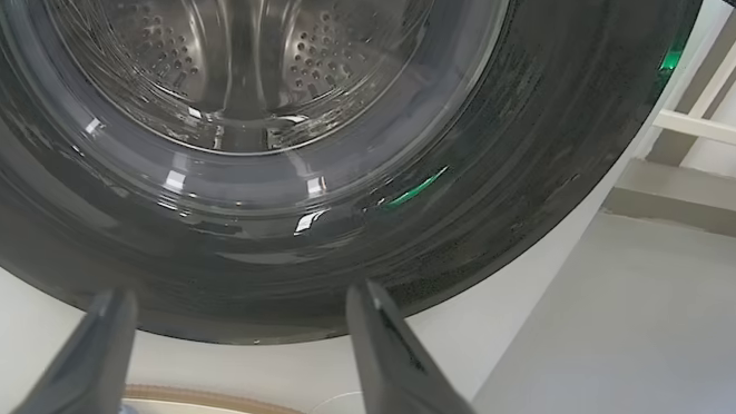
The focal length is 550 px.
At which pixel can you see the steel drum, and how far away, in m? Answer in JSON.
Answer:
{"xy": [236, 52], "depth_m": 0.360}

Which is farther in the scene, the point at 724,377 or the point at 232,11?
the point at 724,377

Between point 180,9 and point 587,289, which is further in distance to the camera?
point 587,289

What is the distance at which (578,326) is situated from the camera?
957mm

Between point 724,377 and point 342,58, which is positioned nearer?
point 342,58

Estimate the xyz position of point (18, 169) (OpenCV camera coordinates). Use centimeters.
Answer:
(-21.2, -2.2, 30.2)

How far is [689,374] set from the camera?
0.948m

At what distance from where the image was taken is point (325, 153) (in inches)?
15.79

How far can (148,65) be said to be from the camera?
0.345 metres

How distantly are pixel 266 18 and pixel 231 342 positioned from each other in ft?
0.750

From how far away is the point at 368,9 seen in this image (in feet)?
1.172

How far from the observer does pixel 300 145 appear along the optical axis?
0.400 meters

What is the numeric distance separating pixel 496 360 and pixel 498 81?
278 mm

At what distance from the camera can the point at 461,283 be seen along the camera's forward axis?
0.391 m

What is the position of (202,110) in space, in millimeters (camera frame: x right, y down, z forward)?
(-116, -67, 372)

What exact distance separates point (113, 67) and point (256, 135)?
4.31 inches

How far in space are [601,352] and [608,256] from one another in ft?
1.076

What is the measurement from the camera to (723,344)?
105.2cm
